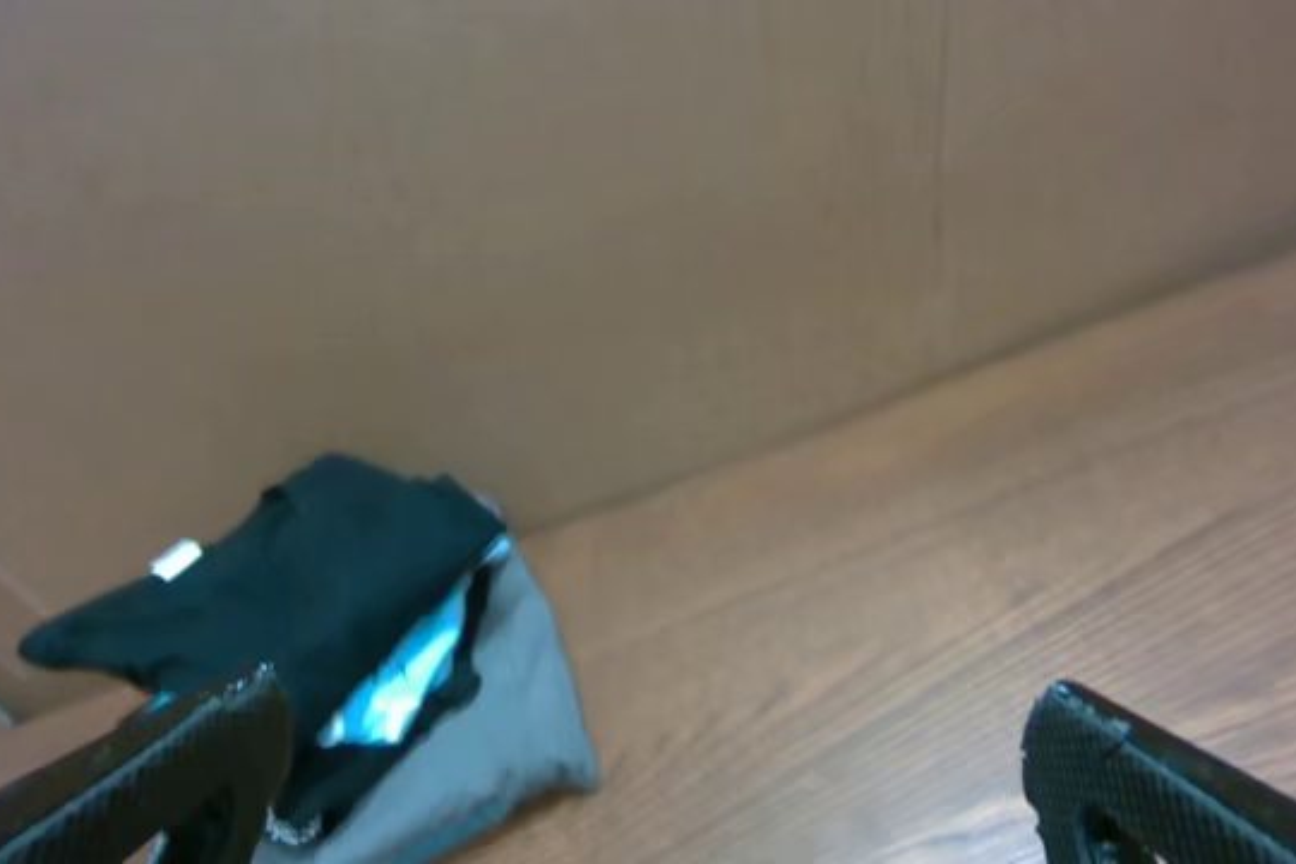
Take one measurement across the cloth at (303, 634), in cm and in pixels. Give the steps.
Actual span ≈ 18.0 cm
Opposite edges: (219, 543), (408, 748)
Span in pixels = √((408 - 219)² + (748 - 543)²) = 279 px
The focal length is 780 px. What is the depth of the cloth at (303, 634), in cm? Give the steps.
Depth = focal length · actual span / span in pixels = 780 · 18.0 / 279 = 50.3 cm
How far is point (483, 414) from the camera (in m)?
0.639
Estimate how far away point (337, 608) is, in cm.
45.7
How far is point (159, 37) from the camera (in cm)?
44.1
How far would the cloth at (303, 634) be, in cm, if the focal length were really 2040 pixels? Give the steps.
Depth = focal length · actual span / span in pixels = 2040 · 18.0 / 279 = 131.6 cm
